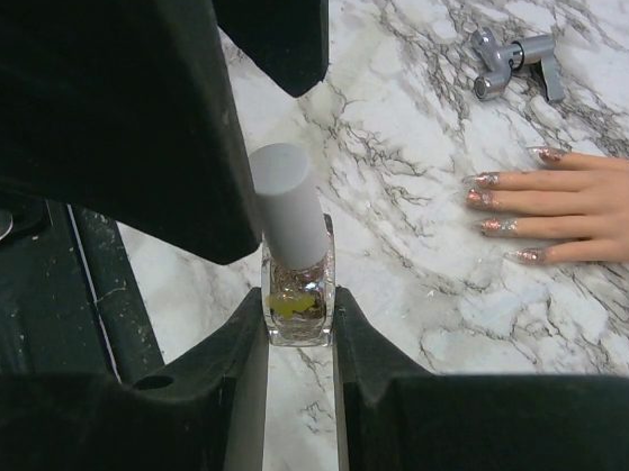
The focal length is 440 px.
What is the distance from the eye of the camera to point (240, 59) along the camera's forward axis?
0.412 m

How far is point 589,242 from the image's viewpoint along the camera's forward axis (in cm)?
30.1

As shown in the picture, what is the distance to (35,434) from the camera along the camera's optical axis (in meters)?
0.032

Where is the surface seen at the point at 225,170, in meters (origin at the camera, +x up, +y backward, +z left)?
(0.009, -0.065, 0.013)

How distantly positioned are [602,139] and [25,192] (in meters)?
0.428

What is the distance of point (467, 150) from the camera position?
362mm

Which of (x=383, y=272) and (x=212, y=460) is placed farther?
(x=383, y=272)

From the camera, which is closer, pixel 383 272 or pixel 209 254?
pixel 209 254

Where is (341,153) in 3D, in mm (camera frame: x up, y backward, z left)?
(66, -357, -22)

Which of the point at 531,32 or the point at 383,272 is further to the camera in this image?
the point at 531,32

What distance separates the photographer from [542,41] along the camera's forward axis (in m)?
0.393

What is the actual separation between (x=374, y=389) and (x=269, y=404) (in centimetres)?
20.8

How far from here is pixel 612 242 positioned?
0.296 metres

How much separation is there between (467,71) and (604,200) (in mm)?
181

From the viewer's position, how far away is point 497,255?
1.024 ft

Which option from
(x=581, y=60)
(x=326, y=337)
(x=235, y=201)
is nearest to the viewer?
(x=235, y=201)

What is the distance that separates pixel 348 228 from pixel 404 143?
9.7 centimetres

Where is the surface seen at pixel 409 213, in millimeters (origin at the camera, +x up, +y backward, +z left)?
(17, -329, -71)

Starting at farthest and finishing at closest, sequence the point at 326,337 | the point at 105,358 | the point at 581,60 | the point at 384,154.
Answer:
the point at 581,60
the point at 384,154
the point at 105,358
the point at 326,337

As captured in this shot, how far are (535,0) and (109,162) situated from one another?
54.8 centimetres

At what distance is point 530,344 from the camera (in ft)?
0.917

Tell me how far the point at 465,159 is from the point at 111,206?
1.077 feet

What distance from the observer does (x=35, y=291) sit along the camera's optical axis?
0.959 ft
